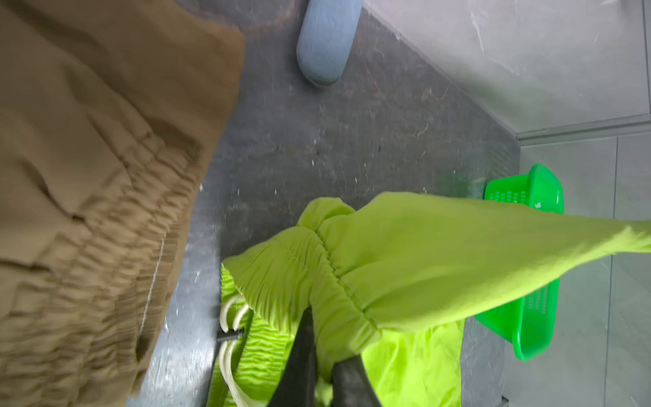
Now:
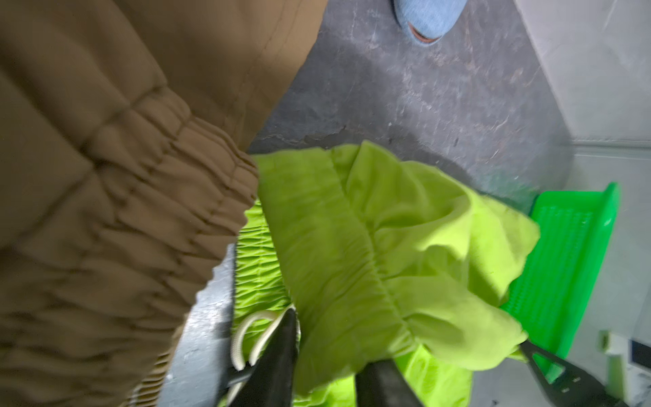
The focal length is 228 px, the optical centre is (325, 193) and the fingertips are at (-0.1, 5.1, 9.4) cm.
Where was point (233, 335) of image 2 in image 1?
[220, 311]
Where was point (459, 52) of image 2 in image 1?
[365, 86]
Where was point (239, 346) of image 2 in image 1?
[224, 317]
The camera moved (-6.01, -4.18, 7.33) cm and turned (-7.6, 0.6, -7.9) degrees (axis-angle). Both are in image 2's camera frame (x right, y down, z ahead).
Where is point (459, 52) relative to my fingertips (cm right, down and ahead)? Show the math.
Match in image 1: (365, 86)
Lens distortion: small
Corrected for the turn = (365, 86) rotated by (7.6, -0.6, 7.9) degrees = (383, 54)
Shift in x = 383 - 459 = -76 px
Pixels from centre = 383 - 325 = 58 px
Depth = (focal length * move right - pixels from centre * move ahead) / shift = (228 * (-6.01) - 58 * 7.33) / (-76) = (-1370.28 - 425.14) / (-76) = -1795.42 / (-76) = 23.6 cm
Right of the camera ≈ 13.9 cm
Down from the camera ≈ -13.6 cm
From the fingertips = (right, down, depth) - fingertips = (13.9, -13.6, 23.6) - (-0.1, 5.1, 9.4) = (14.0, -18.7, 14.2) cm
Between the fingers? no
